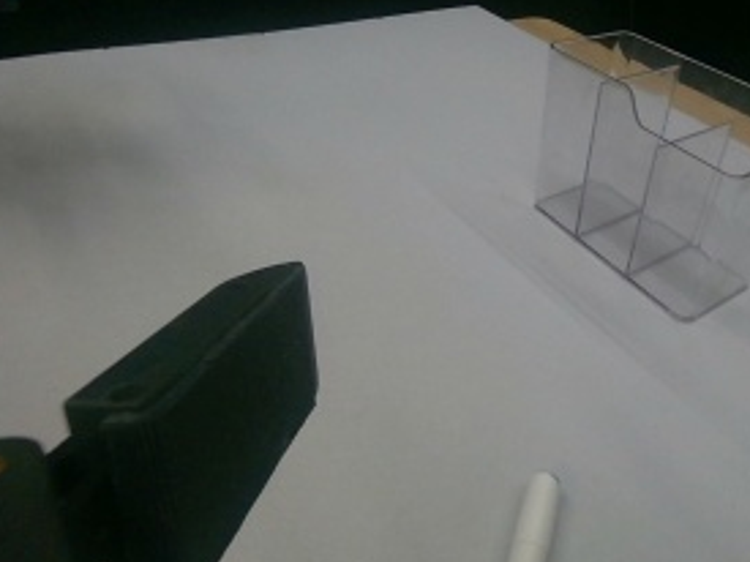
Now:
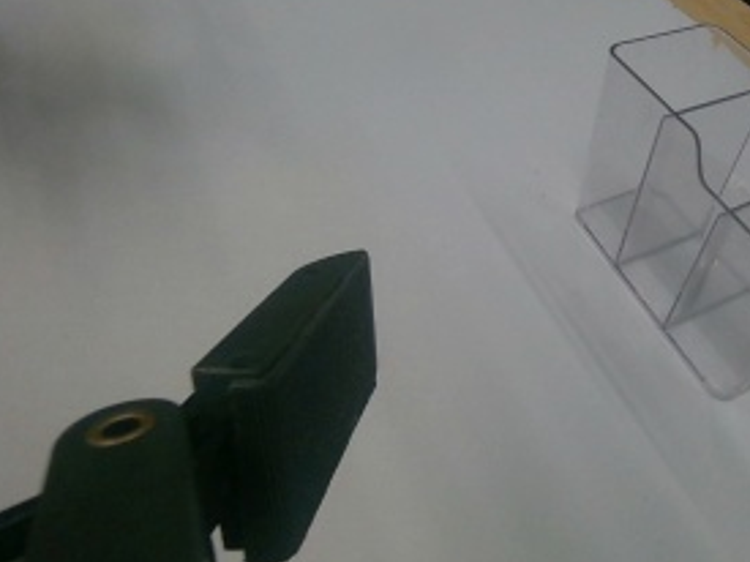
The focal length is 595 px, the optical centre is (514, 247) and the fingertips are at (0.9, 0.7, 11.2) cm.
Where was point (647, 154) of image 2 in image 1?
[592, 120]
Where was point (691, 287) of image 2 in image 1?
[641, 244]
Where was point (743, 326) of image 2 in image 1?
[690, 267]
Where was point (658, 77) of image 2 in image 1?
[593, 60]
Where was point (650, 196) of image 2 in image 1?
[596, 186]
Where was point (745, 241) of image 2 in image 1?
[687, 162]
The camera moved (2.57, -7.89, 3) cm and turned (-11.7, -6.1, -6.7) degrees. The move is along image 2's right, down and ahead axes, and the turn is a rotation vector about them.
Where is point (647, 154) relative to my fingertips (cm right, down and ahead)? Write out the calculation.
Match in image 1: (592, 120)
Lens distortion: small
With the camera's turn undone = (592, 120) rotated by (11.7, 6.1, 6.7) degrees = (689, -4)
Shift in y = -4 - 154 = -158 px
Pixels from centre = -4 - 247 = -251 px
Depth = (focal length * move down - pixels from centre * move ahead) / shift = (595 * (-7.89) - (-251) * 3) / (-158) = (-4694.55 - (-753)) / (-158) = -3941.55 / (-158) = 24.9 cm
Right of the camera = (x - centre x) * depth / focal length = (647 - 514) * 24.9 / 595 = 5.6 cm
Down from the camera = (y - centre y) * depth / focal length = (154 - 247) * 24.9 / 595 = -3.9 cm
Offset = (right, down, depth) - fingertips = (5.6, -3.9, 24.9) - (0.9, 0.7, 11.2) = (4.7, -4.6, 13.7) cm
Would closing now pinch that exact spot? no
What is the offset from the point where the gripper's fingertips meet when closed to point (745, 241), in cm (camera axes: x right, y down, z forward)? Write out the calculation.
Match in image 1: (687, 162)
Lens distortion: small
With the camera's turn undone = (687, 162) rotated by (11.7, 6.1, 6.7) degrees = (786, 54)
Shift in y = 54 - 241 = -187 px
Pixels from centre = 54 - 247 = -193 px
Depth = (focal length * move down - pixels from centre * move ahead) / shift = (595 * (-7.89) - (-193) * 3) / (-187) = (-4694.55 - (-579)) / (-187) = -4115.55 / (-187) = 22.0 cm
Right of the camera = (x - centre x) * depth / focal length = (745 - 514) * 22.0 / 595 = 8.5 cm
Down from the camera = (y - centre y) * depth / focal length = (241 - 247) * 22.0 / 595 = -0.2 cm
Offset = (right, down, depth) - fingertips = (8.5, -0.2, 22.0) - (0.9, 0.7, 11.2) = (7.6, -0.9, 10.8) cm
Would closing now pinch that exact spot? no
